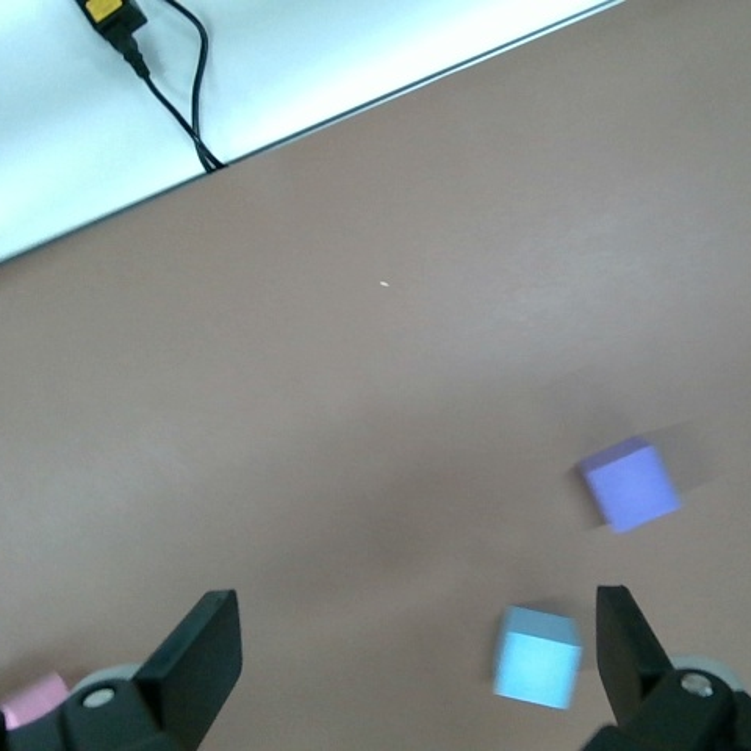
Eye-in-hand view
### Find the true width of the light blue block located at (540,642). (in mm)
71

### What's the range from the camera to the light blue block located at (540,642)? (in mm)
533

